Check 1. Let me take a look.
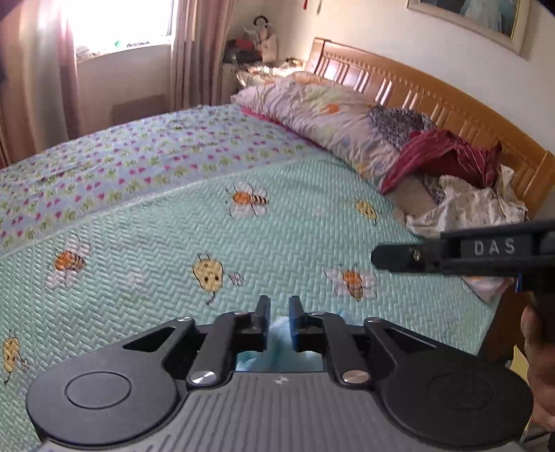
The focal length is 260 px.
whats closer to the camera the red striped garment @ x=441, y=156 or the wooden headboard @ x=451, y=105 The red striped garment.
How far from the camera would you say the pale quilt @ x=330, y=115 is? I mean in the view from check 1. 109.1 cm.
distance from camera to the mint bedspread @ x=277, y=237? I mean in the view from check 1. 71.4 cm.
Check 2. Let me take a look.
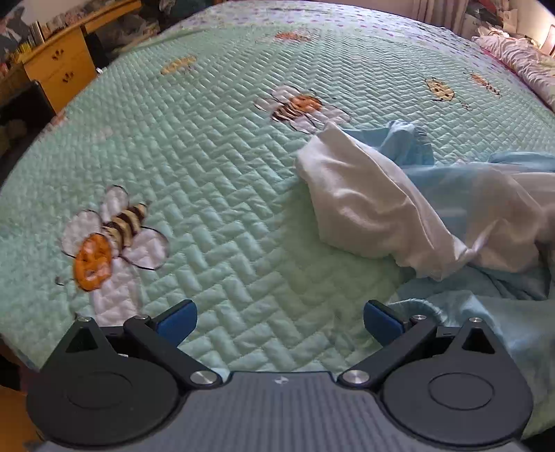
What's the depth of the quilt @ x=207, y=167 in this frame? 28.0 cm.
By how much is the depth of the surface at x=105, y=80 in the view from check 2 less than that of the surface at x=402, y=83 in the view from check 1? 67.3 cm.
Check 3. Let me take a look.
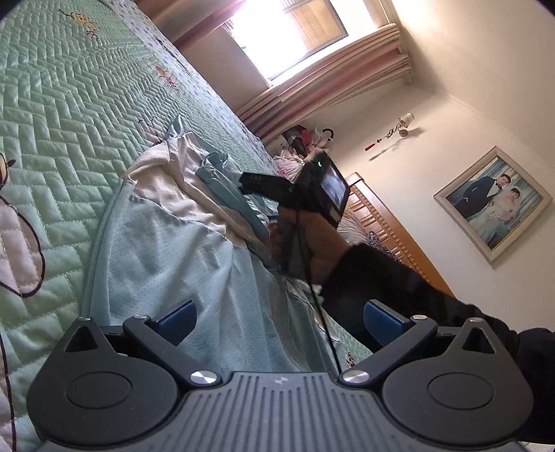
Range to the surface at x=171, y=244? 19.0 cm.
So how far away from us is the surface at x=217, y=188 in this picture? 35.5 cm.
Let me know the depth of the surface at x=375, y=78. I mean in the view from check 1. 126.6 cm.
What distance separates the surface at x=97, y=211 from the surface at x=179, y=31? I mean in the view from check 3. 217.8 cm.
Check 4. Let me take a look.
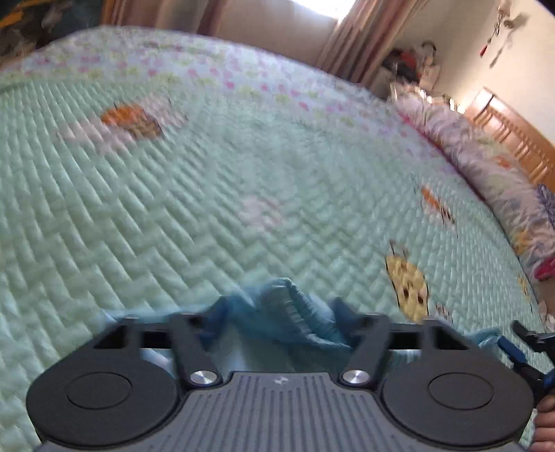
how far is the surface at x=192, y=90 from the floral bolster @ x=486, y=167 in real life 101.7 cm.
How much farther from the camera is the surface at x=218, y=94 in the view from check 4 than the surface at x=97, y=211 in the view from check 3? 27.9 cm.
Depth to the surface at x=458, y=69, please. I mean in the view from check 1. 91.6 cm.
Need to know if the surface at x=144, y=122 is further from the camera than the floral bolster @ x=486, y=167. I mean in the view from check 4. No.
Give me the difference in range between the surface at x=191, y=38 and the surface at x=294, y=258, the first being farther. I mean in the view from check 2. 36.4 cm.
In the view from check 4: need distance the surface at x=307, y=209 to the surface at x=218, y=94 30.8 cm.
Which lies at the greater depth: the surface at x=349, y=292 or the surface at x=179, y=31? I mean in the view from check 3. The surface at x=179, y=31.
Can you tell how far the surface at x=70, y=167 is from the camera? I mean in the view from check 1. 80.9 cm.
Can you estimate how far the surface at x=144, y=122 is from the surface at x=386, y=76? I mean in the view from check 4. 190.5 cm.
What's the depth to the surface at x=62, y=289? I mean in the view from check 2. 19.6 cm.
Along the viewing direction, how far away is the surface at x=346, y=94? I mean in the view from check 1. 116.3 cm.
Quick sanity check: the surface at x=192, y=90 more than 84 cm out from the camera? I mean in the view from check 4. No.
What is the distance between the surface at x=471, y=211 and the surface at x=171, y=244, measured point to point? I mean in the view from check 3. 209.7 cm.
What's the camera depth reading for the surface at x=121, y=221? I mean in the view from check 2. 24.4 cm.
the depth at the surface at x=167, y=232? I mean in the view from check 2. 23.6 cm.
